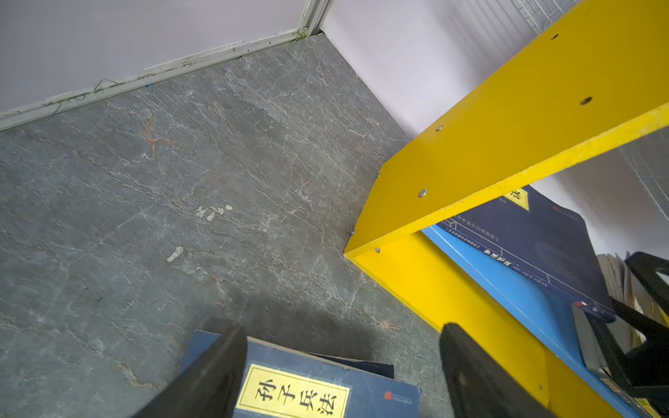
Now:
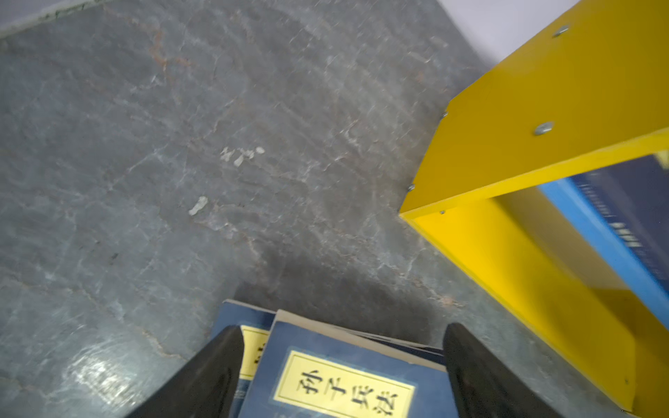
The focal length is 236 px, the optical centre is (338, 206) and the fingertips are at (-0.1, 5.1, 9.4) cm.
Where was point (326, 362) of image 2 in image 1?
[279, 372]
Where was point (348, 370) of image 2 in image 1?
[297, 377]
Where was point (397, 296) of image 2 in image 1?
[343, 323]
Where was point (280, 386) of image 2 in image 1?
[241, 395]
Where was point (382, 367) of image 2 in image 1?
[323, 373]
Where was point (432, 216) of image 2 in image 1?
[369, 254]
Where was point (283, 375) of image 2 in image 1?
[244, 386]
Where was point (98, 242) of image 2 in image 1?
[86, 288]
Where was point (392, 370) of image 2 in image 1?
[331, 375]
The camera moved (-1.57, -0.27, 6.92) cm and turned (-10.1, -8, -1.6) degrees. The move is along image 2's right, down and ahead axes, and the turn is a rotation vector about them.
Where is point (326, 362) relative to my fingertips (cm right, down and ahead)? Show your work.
Same point in image 1: (279, 372)
Lens distortion: small
With the camera's turn undone = (279, 372) rotated by (10.1, 8, 1.6) degrees = (314, 312)
Disparity in y = 312 - 362 = -50 px
Pixels from centre = 312 - 206 = 106 px
Depth = (focal length * move down - pixels from centre * move ahead) / disparity = (236 * (-0.27) - 106 * 6.92) / (-50) = (-63.72 - 733.52) / (-50) = -797.24 / (-50) = 15.9 cm
Right of the camera ≈ -0.9 cm
Down from the camera ≈ 9.8 cm
From the fingertips = (right, down, depth) - fingertips = (-0.9, 9.8, 15.9) - (-0.1, 5.1, 9.4) = (-0.8, 4.7, 6.5) cm
Between the fingers? no
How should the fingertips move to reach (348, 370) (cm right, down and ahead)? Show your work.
Same point in image 1: (297, 377)
Lens distortion: small
With the camera's turn undone = (297, 377) rotated by (10.1, 8, 1.6) degrees = (329, 318)
Disparity in y = 318 - 370 = -52 px
Pixels from centre = 318 - 206 = 112 px
Depth = (focal length * move down - pixels from centre * move ahead) / disparity = (236 * (-0.27) - 112 * 6.92) / (-52) = (-63.72 - 775.04) / (-52) = -838.76 / (-52) = 16.1 cm
Right of the camera ≈ 0.7 cm
Down from the camera ≈ 10.5 cm
From the fingertips = (right, down, depth) - fingertips = (0.7, 10.5, 16.1) - (-0.1, 5.1, 9.4) = (0.8, 5.4, 6.7) cm
Between the fingers? no
